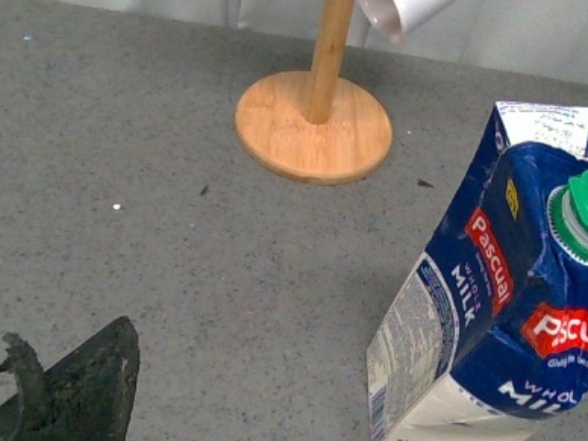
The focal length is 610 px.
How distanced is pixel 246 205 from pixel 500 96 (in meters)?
0.298

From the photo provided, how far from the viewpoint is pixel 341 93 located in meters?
0.529

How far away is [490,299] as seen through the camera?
23.8 centimetres

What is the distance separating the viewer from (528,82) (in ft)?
1.993

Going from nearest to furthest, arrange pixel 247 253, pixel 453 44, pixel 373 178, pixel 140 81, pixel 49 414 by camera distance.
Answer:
pixel 49 414 → pixel 247 253 → pixel 373 178 → pixel 140 81 → pixel 453 44

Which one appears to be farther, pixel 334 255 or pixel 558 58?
pixel 558 58

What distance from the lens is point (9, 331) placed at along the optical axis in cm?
35.2

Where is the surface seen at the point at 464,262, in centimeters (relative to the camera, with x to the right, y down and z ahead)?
(7.5, 1.9, 26.1)

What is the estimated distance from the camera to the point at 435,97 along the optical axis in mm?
567

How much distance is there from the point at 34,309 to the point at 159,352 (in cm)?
7.9

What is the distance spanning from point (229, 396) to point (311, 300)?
8.5 centimetres

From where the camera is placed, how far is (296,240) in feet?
1.401

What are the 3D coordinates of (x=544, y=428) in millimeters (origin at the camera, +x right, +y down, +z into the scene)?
(152, 126, 356)

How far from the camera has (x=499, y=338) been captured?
217 mm

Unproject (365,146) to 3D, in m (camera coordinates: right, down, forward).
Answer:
(0.058, -0.060, 0.488)

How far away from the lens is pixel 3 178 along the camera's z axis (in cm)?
42.9

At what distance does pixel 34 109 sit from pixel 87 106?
0.039m

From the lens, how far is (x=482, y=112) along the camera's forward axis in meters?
0.561

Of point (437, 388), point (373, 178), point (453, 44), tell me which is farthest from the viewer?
point (453, 44)

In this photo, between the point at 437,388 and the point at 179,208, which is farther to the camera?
the point at 179,208

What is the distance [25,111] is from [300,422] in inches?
12.56

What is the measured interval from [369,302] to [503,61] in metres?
0.348

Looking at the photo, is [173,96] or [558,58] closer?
[173,96]
